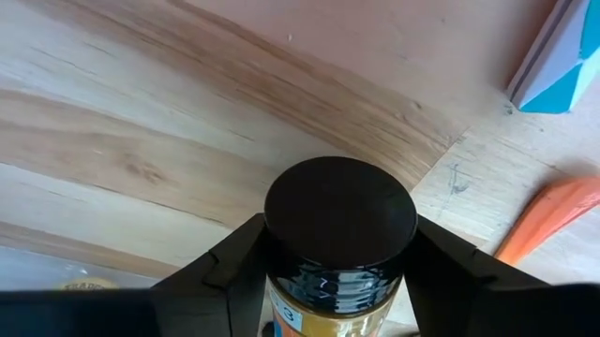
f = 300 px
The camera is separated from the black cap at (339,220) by 0.082 m.
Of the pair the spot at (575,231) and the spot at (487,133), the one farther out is the spot at (575,231).
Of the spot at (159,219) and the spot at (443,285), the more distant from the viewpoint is the spot at (159,219).
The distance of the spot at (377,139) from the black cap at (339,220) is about 0.033 m.
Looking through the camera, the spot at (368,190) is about 0.089 m away.
